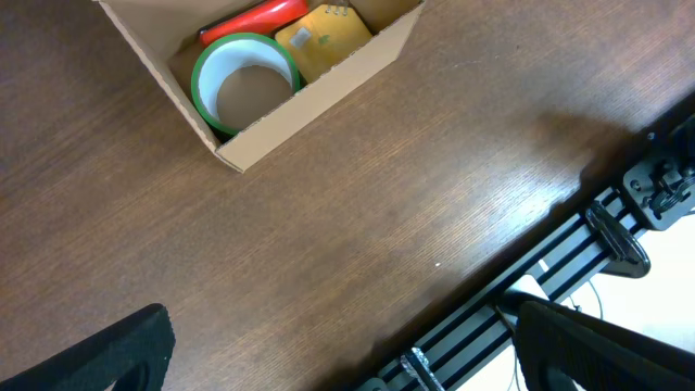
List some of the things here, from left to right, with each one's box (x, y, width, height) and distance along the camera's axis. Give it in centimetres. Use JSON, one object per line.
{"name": "open cardboard box", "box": [99, 0, 325, 172], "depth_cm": 30.6}
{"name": "green tape roll", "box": [191, 33, 110, 103], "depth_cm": 31.3}

